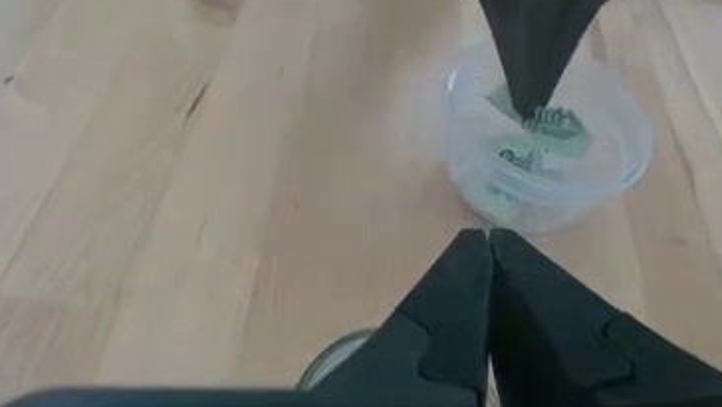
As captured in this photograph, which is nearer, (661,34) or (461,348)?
(461,348)

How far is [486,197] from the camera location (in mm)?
311

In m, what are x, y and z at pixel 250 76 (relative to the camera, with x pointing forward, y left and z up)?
(0.361, 0.060, 0.071)

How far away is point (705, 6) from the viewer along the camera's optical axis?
1.694ft

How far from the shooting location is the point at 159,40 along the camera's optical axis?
367mm

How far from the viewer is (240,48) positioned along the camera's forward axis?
375mm

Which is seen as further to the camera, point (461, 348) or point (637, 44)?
point (637, 44)

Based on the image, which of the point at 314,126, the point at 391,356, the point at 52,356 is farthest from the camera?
the point at 314,126

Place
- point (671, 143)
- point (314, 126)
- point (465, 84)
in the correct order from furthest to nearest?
point (671, 143), point (314, 126), point (465, 84)

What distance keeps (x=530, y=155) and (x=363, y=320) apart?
0.137 meters

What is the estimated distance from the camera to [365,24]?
412 mm

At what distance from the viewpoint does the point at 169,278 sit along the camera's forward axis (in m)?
0.277

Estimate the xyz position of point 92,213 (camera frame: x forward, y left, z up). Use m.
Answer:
(0.290, 0.114, -0.004)

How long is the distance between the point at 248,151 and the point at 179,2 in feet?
0.412

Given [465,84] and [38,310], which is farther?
[465,84]

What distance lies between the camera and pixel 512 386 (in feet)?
0.303

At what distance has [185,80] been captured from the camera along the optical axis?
351mm

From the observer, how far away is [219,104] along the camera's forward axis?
0.344m

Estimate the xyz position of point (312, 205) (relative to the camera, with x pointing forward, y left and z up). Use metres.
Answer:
(0.313, 0.022, -0.001)

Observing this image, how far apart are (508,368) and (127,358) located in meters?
0.196

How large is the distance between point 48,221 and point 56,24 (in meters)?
0.133

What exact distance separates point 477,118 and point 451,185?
1.60 inches

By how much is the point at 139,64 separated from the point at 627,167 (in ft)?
0.846
